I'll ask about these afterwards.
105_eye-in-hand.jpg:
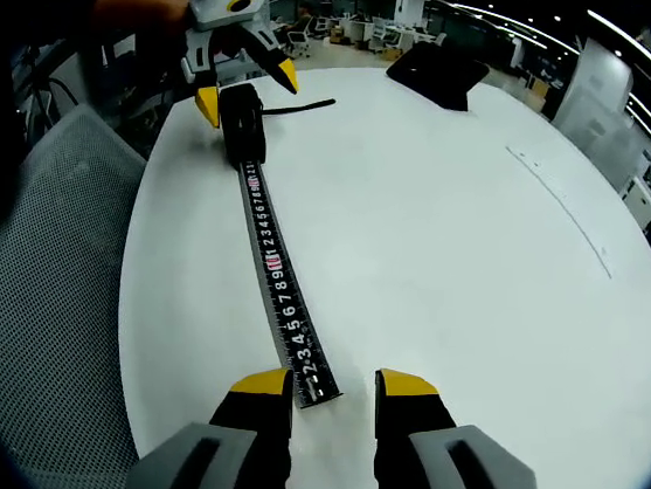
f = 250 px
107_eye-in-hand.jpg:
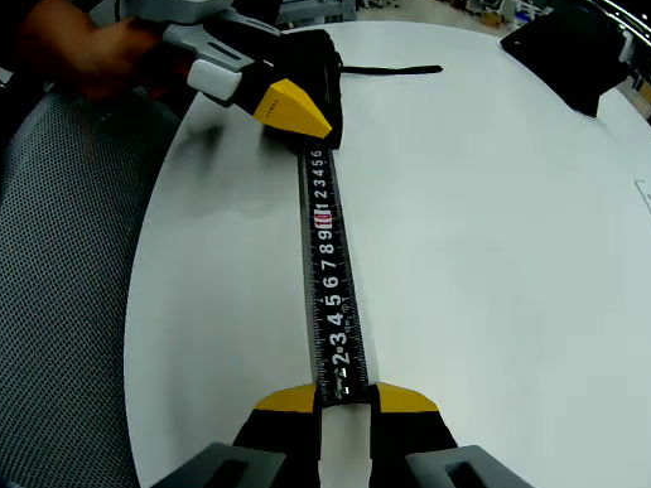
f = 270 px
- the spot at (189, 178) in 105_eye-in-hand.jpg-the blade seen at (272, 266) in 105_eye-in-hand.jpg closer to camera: the blade seen at (272, 266) in 105_eye-in-hand.jpg
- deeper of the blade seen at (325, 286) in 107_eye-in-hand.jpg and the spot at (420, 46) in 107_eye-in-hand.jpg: the spot at (420, 46) in 107_eye-in-hand.jpg
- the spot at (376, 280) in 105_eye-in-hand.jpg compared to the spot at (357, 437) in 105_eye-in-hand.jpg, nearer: the spot at (357, 437) in 105_eye-in-hand.jpg
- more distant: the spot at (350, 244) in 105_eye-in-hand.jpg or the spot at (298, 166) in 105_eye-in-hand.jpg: the spot at (298, 166) in 105_eye-in-hand.jpg
